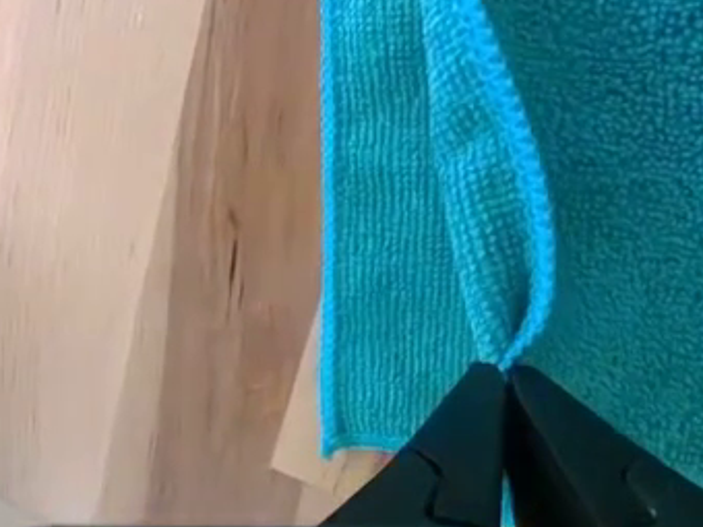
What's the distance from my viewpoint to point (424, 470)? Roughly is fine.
Point (424, 470) sits about 7 cm away.
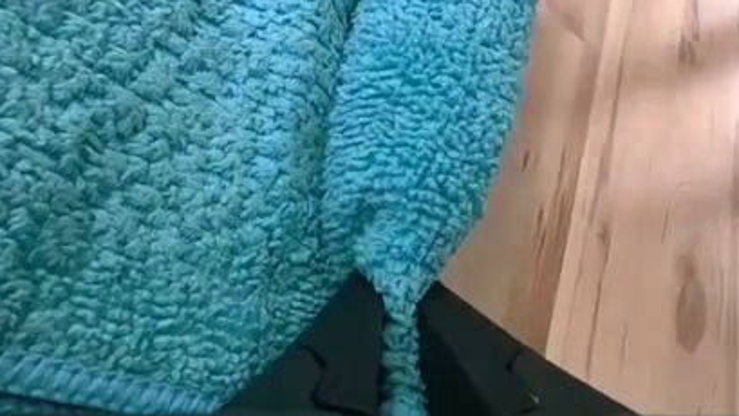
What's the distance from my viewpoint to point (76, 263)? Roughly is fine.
Point (76, 263) sits about 9 cm away.
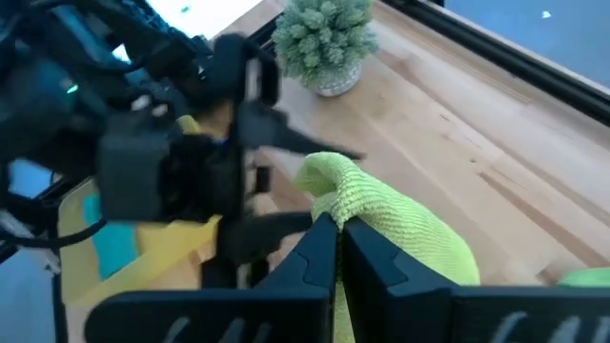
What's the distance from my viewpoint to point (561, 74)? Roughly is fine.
Point (561, 74) sits about 38 cm away.
